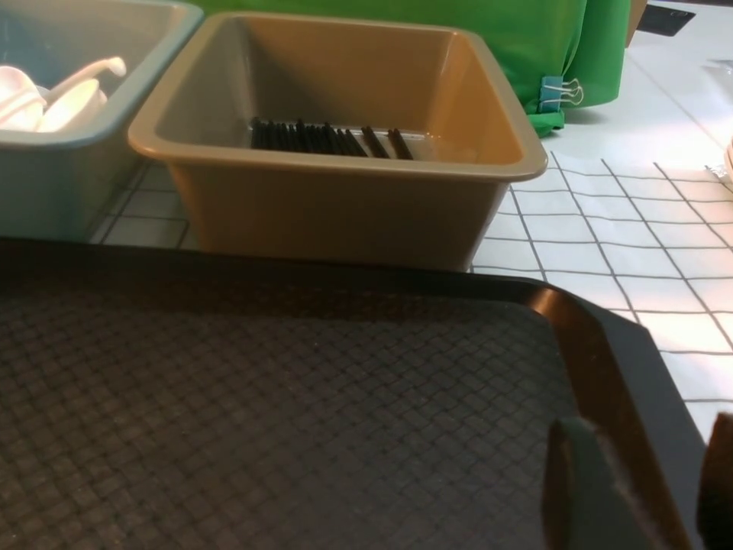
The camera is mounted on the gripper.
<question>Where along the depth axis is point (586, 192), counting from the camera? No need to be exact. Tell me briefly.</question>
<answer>The depth of point (586, 192) is 56 cm.</answer>
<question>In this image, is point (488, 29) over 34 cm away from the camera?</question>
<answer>yes</answer>
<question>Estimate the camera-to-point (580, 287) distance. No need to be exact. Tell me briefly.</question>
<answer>The estimated depth of point (580, 287) from the camera is 45 cm.</answer>
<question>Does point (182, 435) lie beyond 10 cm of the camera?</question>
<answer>yes</answer>
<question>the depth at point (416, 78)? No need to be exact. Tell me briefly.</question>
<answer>From the lens, point (416, 78) is about 61 cm away.</answer>
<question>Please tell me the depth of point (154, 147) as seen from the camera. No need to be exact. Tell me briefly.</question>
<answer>Point (154, 147) lies at roughly 38 cm from the camera.</answer>
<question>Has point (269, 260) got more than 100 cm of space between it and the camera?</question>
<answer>no</answer>
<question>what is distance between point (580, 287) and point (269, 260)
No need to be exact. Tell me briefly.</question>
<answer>The vector from point (580, 287) to point (269, 260) has a length of 20 cm.</answer>
